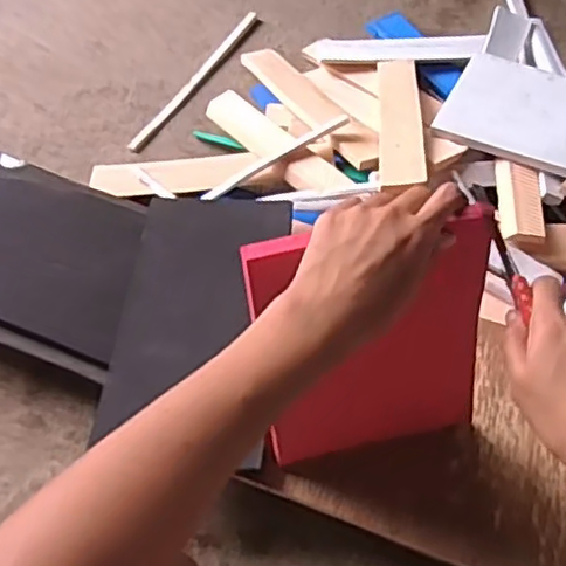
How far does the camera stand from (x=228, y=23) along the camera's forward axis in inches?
41.60

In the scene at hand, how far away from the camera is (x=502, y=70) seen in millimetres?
845

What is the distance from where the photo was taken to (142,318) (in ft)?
2.430

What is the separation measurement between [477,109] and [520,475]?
0.408 metres

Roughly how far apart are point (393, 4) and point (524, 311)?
2.501ft

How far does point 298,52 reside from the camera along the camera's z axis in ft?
3.306

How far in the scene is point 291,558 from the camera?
71.9 cm

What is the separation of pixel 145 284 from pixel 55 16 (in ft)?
1.735

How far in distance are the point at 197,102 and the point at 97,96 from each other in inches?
5.09

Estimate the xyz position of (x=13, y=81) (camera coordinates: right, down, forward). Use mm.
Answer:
(-353, -270, 1022)

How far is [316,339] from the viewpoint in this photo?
387mm

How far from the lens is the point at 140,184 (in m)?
0.889

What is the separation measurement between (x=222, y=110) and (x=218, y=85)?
0.258ft

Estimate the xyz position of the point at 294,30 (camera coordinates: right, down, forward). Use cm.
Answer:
(1.6, -35.7, 103.4)

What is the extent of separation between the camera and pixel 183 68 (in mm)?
1011

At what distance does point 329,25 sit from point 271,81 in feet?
0.473

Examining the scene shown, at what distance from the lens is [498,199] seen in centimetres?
78.4

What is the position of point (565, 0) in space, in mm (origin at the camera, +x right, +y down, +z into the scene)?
(427, -428, 1057)
